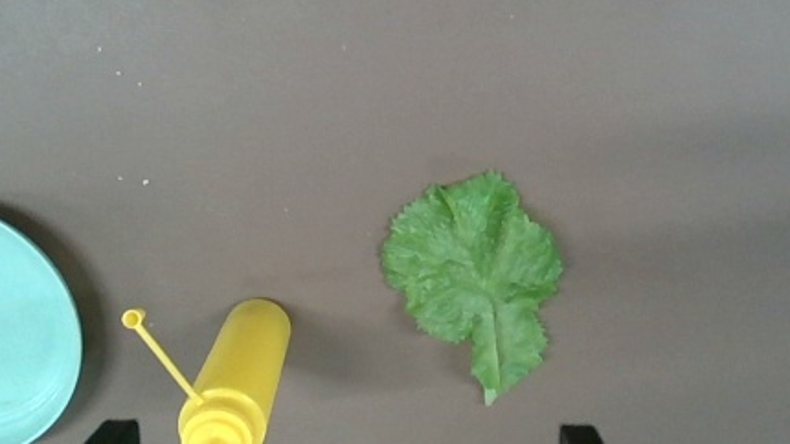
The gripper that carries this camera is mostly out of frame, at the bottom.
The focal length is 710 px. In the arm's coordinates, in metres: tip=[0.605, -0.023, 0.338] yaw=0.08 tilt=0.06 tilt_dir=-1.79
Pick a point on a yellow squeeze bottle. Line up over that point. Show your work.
Yellow squeeze bottle: pixel (234, 382)
Spot straight below the gripper: (391, 182)
Offset right in the image: about -0.086 m
Offset up in the image: about -0.090 m
Image right, in the arm's axes = (cos(yaw), sin(yaw)) = (cos(0.08), sin(0.08)) = (0.997, 0.080)
Image up, in the arm's axes = (-sin(yaw), cos(yaw)) = (-0.080, 0.997)
Move = offset right * image right + offset up * image up = -0.086 * (0.997, 0.080) + (-0.090) * (-0.080, 0.997) = (-0.079, -0.097) m
Goal = tip + move = (0.605, -0.023) + (-0.079, -0.097) = (0.526, -0.120) m
Length of the move = sqrt((-0.079)^2 + (-0.097)^2) = 0.125 m
Lined up to begin with (within 0.02 m)? 0.125 >= 0.02, so no
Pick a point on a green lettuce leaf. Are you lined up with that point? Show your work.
Green lettuce leaf: pixel (478, 261)
Spot straight below the gripper: (391, 182)
Offset right in the image: about 0.060 m
Offset up in the image: about -0.055 m
Image right, in the arm's axes = (cos(yaw), sin(yaw)) = (cos(0.08), sin(0.08)) = (0.997, 0.080)
Image up, in the arm's axes = (-sin(yaw), cos(yaw)) = (-0.080, 0.997)
Move = offset right * image right + offset up * image up = 0.060 * (0.997, 0.080) + (-0.055) * (-0.080, 0.997) = (0.064, -0.050) m
Goal = tip + move = (0.605, -0.023) + (0.064, -0.050) = (0.669, -0.073) m
Length of the move = sqrt(0.064^2 + (-0.050)^2) = 0.081 m
Lined up (within 0.02 m)? 0.081 >= 0.02, so no
